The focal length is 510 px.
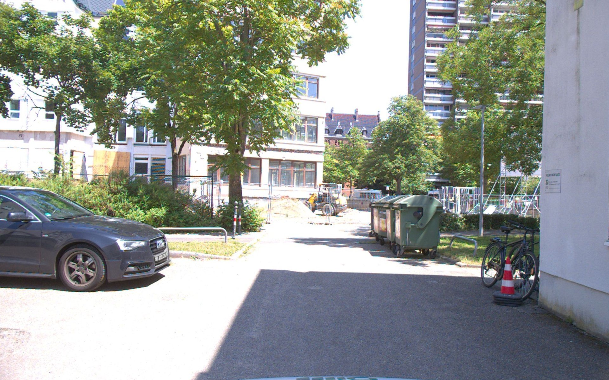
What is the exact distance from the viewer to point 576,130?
6207 mm

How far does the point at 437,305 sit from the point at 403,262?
14.3 feet

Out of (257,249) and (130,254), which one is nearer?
(130,254)

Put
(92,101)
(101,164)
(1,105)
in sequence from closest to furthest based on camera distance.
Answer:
(1,105)
(92,101)
(101,164)

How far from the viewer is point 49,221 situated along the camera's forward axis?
24.0ft

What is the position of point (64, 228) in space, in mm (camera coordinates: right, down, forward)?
(-3375, 548, 7058)

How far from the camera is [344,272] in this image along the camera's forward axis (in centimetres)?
943

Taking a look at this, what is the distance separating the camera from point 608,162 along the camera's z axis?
5.54m

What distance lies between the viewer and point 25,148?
151ft

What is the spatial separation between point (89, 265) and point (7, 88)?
41.9ft

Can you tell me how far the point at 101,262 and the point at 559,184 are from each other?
6183mm

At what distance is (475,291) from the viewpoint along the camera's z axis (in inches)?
314

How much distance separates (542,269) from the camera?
6.92m

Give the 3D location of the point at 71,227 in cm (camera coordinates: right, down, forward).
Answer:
(-334, 55, 720)

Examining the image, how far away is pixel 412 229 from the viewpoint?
1207cm

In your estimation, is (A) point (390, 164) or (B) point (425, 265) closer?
(B) point (425, 265)

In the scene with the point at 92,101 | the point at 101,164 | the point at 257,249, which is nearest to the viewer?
the point at 257,249

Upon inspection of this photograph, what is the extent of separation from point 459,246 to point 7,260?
10.5m

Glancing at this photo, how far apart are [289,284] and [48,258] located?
354cm

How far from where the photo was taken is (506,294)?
7.04 metres

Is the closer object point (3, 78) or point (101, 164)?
point (3, 78)

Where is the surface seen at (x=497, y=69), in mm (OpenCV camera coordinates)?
(6806, -4053, 18535)

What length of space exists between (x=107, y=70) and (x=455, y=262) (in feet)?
44.7
